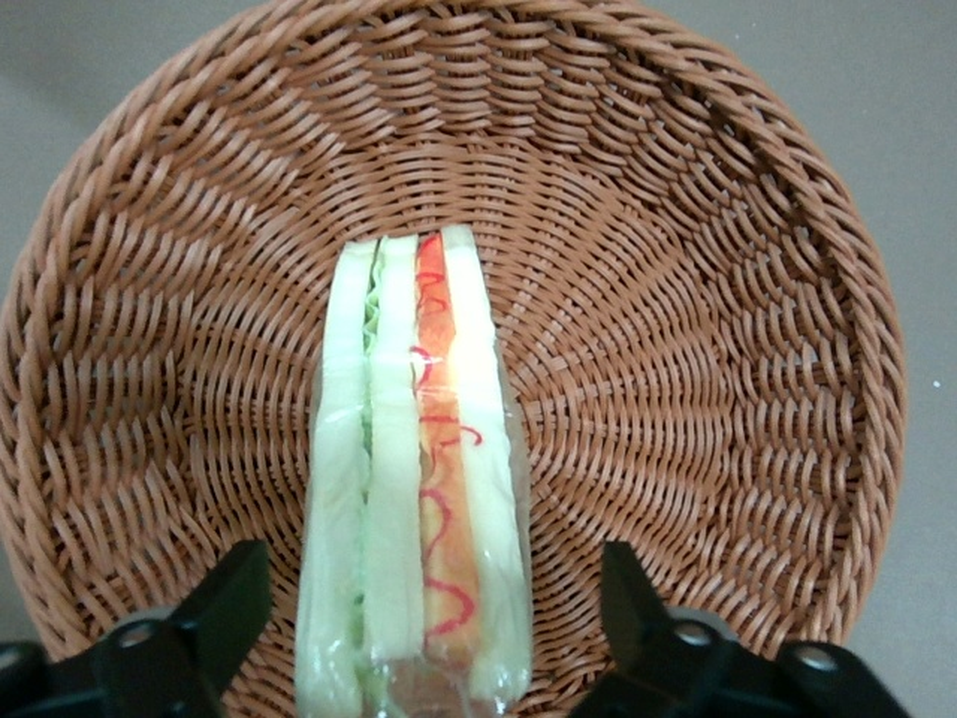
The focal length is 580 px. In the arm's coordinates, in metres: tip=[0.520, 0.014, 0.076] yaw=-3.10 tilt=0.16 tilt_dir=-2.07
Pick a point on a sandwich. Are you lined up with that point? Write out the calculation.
Sandwich: pixel (417, 479)
Spot straight below the gripper: (439, 552)
Error right in the image: about -0.005 m
Error up in the image: about 0.026 m
Image right, in the arm's axes = (cos(yaw), sin(yaw)) = (cos(-3.10), sin(-3.10)) = (-0.999, -0.042)
Image up, in the arm's axes = (-sin(yaw), cos(yaw)) = (0.042, -0.999)
Move = error right * image right + error up * image up = -0.005 * (-0.999, -0.042) + 0.026 * (0.042, -0.999) = (0.006, -0.026) m
Goal = tip + move = (0.520, 0.014) + (0.006, -0.026) = (0.526, -0.012) m
Distance to move = sqrt(0.006^2 + (-0.026)^2) = 0.027 m
Lined up (within 0.02 m)? 0.027 >= 0.02, so no
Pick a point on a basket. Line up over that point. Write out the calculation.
Basket: pixel (718, 299)
Spot straight below the gripper: (439, 552)
Error right in the image: about 0.113 m
Error up in the image: about 0.076 m
Image right, in the arm's axes = (cos(yaw), sin(yaw)) = (cos(-3.10), sin(-3.10)) = (-0.999, -0.042)
Image up, in the arm's axes = (-sin(yaw), cos(yaw)) = (0.042, -0.999)
Move = error right * image right + error up * image up = 0.113 * (-0.999, -0.042) + 0.076 * (0.042, -0.999) = (-0.110, -0.081) m
Goal = tip + move = (0.520, 0.014) + (-0.110, -0.081) = (0.410, -0.067) m
Distance to move = sqrt((-0.110)^2 + (-0.081)^2) = 0.137 m
Lined up to begin with (within 0.02 m)? 0.137 >= 0.02, so no
